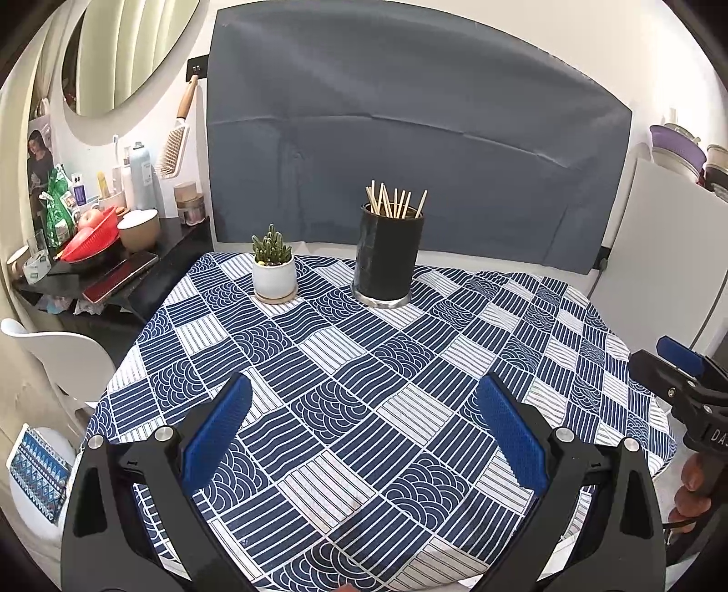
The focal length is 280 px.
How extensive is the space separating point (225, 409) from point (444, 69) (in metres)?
0.664

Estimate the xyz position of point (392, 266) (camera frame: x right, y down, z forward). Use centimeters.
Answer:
(5.0, -5.0, 45.5)

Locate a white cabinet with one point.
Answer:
(660, 254)

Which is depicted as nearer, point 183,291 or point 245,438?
point 245,438

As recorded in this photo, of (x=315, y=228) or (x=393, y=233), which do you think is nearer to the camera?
(x=393, y=233)

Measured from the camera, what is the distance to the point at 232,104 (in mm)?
459

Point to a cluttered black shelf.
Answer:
(97,273)

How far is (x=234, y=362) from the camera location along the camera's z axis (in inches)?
13.75

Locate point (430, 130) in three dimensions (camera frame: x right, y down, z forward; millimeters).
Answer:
(146, -358, 514)

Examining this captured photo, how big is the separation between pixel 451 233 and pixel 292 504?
0.642 metres

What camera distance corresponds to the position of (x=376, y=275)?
0.467 m

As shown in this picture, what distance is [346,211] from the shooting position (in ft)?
2.042

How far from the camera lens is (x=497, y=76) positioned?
1.397 feet

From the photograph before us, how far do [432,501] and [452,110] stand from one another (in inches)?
26.65

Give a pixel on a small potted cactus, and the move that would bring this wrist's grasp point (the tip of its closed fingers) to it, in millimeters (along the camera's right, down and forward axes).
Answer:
(274, 268), offset (-139, -79, 297)

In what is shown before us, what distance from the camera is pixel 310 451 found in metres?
0.265

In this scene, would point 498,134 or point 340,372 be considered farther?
point 498,134

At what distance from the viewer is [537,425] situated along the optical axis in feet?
0.229

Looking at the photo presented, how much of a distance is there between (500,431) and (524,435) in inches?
0.69

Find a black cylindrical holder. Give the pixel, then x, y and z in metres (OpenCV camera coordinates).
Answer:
(388, 260), at (0.042, -0.059, 0.450)

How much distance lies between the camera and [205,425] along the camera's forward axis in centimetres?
7.0

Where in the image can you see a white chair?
[54, 356]
